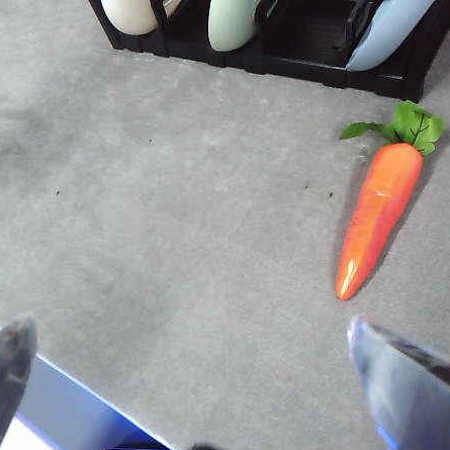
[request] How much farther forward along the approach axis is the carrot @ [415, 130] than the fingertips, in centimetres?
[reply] ~28.4 cm
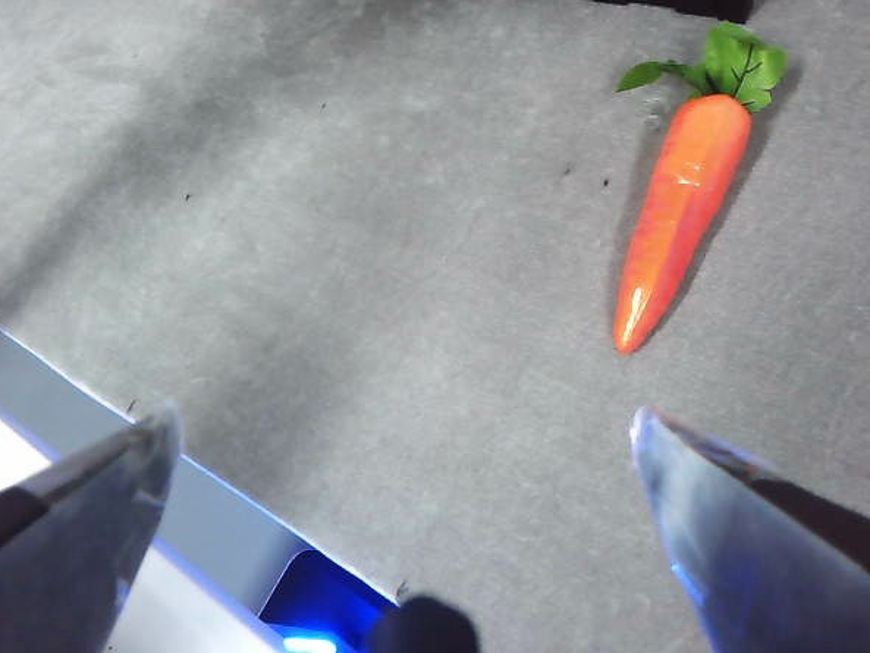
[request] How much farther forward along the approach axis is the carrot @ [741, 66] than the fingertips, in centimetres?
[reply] ~25.4 cm
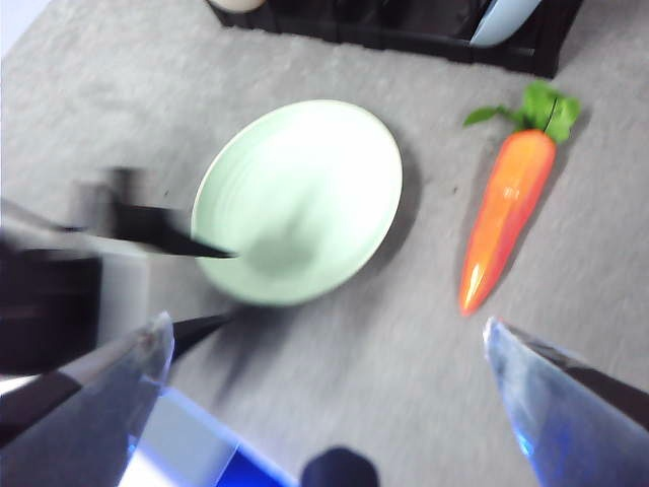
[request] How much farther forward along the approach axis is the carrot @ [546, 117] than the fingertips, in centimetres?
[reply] ~24.4 cm
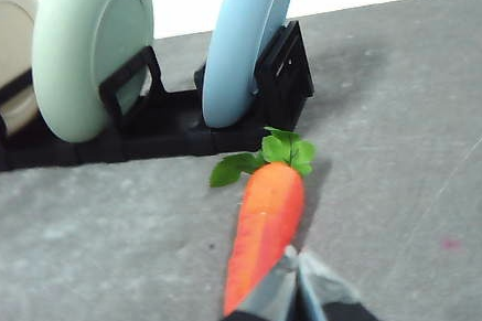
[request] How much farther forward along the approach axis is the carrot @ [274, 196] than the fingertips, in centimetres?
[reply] ~17.9 cm
